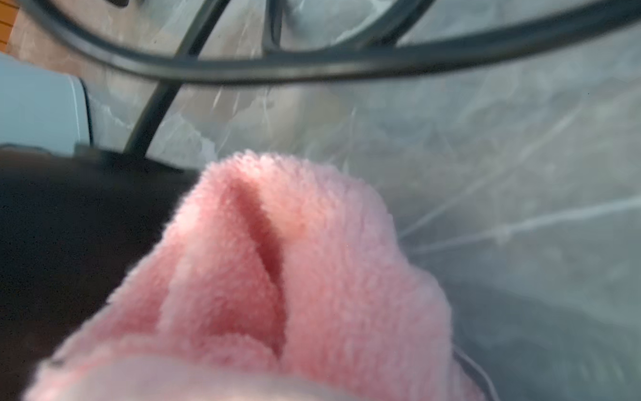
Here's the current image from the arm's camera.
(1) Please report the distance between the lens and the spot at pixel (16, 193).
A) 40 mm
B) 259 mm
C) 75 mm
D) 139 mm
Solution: C
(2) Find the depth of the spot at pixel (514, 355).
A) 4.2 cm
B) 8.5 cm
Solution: B
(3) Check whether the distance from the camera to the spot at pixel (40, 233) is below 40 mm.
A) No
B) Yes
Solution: A
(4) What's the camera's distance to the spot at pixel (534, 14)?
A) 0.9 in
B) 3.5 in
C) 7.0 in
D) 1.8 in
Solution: B
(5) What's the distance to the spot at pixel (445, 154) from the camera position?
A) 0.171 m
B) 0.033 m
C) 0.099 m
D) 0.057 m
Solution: C
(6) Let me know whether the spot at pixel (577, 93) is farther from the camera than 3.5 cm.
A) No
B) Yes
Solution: B
